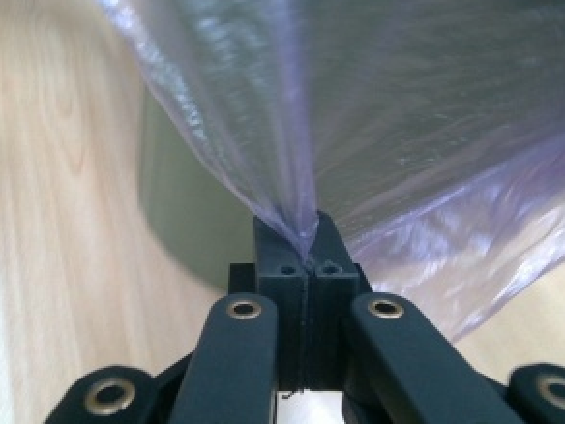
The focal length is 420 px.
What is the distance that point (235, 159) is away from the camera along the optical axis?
0.129 m

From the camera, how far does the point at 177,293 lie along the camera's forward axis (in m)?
0.210

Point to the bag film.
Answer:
[442,99]

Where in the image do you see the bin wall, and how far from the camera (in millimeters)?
[177, 198], 194 millimeters

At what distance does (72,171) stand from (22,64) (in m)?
0.100

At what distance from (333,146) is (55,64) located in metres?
0.230

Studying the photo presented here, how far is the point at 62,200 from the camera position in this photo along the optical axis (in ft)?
0.708

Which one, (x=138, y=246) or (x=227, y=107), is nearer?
(x=227, y=107)

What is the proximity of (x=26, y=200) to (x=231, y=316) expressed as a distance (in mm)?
189

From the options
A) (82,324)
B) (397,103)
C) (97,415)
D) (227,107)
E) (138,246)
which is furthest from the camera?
(138,246)

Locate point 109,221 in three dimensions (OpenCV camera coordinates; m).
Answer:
(-0.093, 0.005, 0.220)

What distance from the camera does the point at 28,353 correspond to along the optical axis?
6.59 inches

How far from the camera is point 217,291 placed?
22.0cm

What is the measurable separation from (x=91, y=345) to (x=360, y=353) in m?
0.152

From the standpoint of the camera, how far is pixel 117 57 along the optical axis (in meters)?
0.308

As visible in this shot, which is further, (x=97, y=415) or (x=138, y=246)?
(x=138, y=246)

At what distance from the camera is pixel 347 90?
15.0 centimetres

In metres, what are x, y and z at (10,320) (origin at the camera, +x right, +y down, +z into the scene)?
(-0.116, 0.046, 0.172)

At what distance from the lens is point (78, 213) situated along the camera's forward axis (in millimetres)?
215
